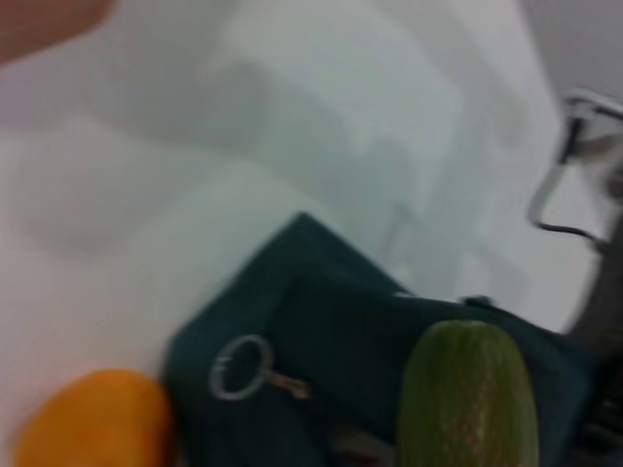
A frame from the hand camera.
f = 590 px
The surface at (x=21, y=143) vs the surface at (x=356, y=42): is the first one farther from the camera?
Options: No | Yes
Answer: No
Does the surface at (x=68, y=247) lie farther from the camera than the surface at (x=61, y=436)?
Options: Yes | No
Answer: Yes
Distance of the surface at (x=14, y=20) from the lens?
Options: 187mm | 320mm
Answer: 320mm
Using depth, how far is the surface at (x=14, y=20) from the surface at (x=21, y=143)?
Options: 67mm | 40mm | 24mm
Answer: 67mm
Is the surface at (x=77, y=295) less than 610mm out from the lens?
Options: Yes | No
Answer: Yes
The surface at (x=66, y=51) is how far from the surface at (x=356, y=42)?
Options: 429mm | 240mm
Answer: 240mm
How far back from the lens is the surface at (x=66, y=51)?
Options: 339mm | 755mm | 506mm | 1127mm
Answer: 339mm
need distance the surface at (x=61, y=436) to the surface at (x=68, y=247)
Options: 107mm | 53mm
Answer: 107mm
